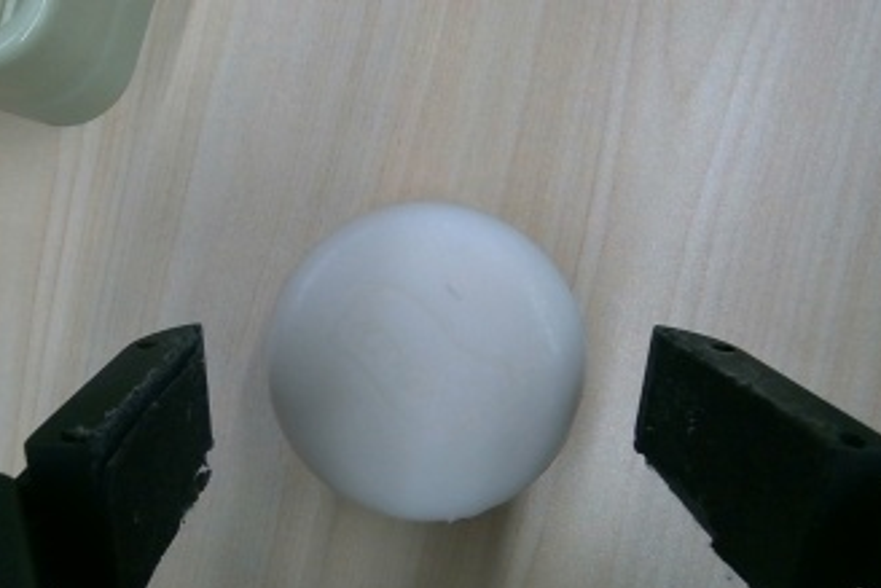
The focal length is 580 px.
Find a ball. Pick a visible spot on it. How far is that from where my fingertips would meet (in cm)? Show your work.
Where the fingertips would meet: at (426, 355), depth: about 11.2 cm
Ball: at (423, 358), depth: about 11.2 cm
Ahead = object depth - fingertip depth = 11.2 - 11.2 = 0.0 cm
Right of the fingertips: about -0.1 cm
Down from the fingertips: about 0.1 cm
Total distance = sqrt(ahead^2 + right^2 + down^2) = sqrt(0.0^2 + (-0.1)^2 + 0.1^2) = 0.1 cm
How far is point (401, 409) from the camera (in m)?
0.112
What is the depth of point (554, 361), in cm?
11.1
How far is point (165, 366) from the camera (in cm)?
8.1
